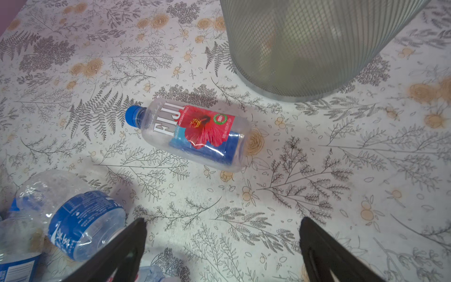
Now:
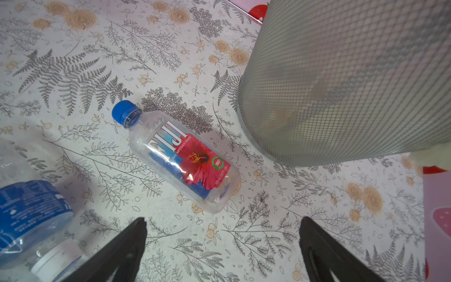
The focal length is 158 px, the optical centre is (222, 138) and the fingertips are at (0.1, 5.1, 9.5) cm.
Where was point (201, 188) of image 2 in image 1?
[212, 147]
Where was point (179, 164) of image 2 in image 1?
[184, 134]
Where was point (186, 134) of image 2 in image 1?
[184, 107]
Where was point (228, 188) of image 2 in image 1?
[244, 142]
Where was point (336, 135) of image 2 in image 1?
[332, 12]
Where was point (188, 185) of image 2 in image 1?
[199, 150]
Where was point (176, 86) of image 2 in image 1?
[174, 79]
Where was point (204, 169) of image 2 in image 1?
[207, 129]
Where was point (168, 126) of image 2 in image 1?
[166, 106]
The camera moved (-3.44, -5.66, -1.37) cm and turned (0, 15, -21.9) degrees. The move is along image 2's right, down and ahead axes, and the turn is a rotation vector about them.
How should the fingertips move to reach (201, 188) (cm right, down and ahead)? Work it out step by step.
In image 1: (212, 147)
Lens distortion: small
Without the rotation = (212, 147) rotated by (0, -15, 21.9) degrees = (167, 135)
Parallax in y = 135 - 188 = -53 px
Pixels from centre = 135 - 138 = -3 px
Depth = (focal length * move down - pixels from centre * move ahead) / parallax = (158 * (-5.66) - (-3) * (-1.37)) / (-53) = (-894.28 - 4.11) / (-53) = -898.39 / (-53) = 17.0 cm
Right of the camera ≈ -2.2 cm
Down from the camera ≈ 5.0 cm
Offset = (right, down, depth) - fingertips = (-2.2, 5.0, 17.0) - (0.1, 5.1, 9.5) = (-2.3, -0.1, 7.5) cm
If I closed now, would that point be between the fingertips? no
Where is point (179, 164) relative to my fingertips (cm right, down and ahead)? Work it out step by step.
In image 1: (184, 134)
Lens distortion: small
Without the rotation = (184, 134) rotated by (0, -15, 21.9) degrees = (142, 110)
Parallax in y = 110 - 164 = -54 px
Pixels from centre = 110 - 138 = -28 px
Depth = (focal length * move down - pixels from centre * move ahead) / parallax = (158 * (-5.66) - (-28) * (-1.37)) / (-54) = (-894.28 - 38.36) / (-54) = -932.64 / (-54) = 17.3 cm
Right of the camera ≈ -4.7 cm
Down from the camera ≈ 2.6 cm
Offset = (right, down, depth) - fingertips = (-4.7, 2.6, 17.3) - (0.1, 5.1, 9.5) = (-4.8, -2.5, 7.8) cm
If I closed now, would that point be between the fingertips? no
